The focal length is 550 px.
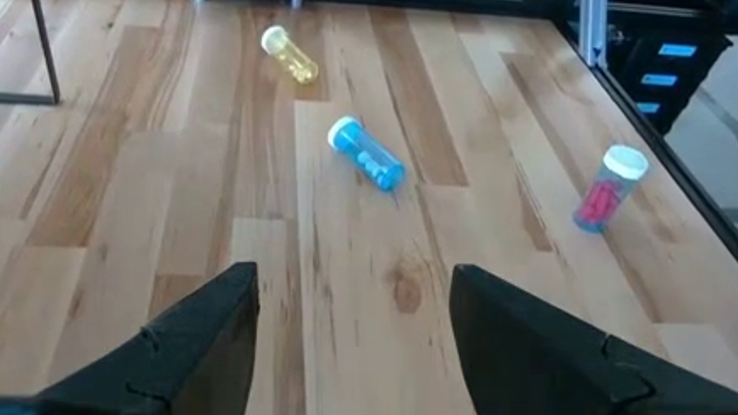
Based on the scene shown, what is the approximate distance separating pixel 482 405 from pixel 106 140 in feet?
1.252

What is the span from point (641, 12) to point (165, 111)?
58.1cm

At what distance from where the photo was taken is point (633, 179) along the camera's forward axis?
379 mm

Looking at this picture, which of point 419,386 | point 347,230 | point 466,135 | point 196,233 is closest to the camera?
point 419,386

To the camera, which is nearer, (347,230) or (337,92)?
(347,230)

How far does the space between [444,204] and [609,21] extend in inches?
17.13

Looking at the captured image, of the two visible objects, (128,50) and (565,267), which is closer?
(565,267)

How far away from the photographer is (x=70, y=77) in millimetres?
447

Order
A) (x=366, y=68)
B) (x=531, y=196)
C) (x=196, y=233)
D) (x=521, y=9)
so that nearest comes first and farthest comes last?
(x=196, y=233), (x=531, y=196), (x=366, y=68), (x=521, y=9)

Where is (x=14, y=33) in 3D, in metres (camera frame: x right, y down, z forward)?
(-0.331, -0.163, 0.478)

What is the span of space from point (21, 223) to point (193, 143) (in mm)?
133

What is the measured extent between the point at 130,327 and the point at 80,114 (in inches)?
8.10

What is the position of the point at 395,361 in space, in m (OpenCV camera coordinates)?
(0.014, 0.086, 0.314)

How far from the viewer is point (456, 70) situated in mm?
559

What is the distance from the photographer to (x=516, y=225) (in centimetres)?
41.0

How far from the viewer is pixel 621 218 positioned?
43.7 centimetres

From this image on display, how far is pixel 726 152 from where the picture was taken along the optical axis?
2257mm

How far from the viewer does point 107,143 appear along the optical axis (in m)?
0.396

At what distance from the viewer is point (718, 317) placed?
0.381m

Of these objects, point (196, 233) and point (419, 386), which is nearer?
point (419, 386)

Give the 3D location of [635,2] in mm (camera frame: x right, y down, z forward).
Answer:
(329, -256, 711)

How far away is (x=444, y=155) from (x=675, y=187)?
0.192 metres

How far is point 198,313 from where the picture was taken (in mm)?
79
